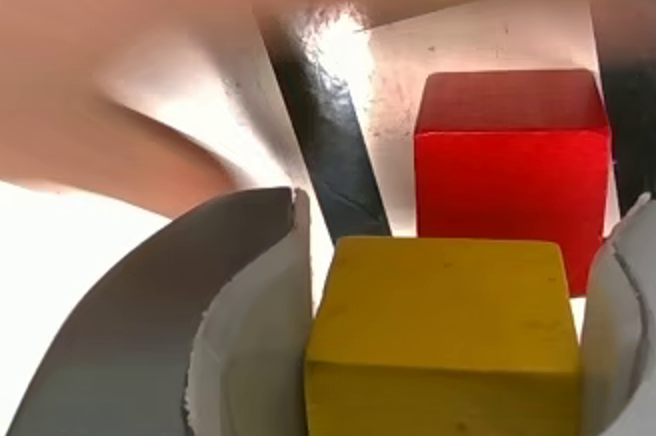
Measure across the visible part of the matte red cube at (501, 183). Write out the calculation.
True span ≈ 3.6 cm
Edges: (417, 183), (607, 183)
Span in pixels = 607 − 417 = 190 px
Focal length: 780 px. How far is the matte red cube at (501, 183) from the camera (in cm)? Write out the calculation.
Distance = focal length × true span ÷ span in pixels = 780 × 3.6 ÷ 190 = 14.8 cm
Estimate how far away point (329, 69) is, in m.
0.202
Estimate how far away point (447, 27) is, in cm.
19.0
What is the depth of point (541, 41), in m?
0.187
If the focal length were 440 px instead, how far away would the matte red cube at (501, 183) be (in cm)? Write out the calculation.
Distance = focal length × true span ÷ span in pixels = 440 × 3.6 ÷ 190 = 8.3 cm
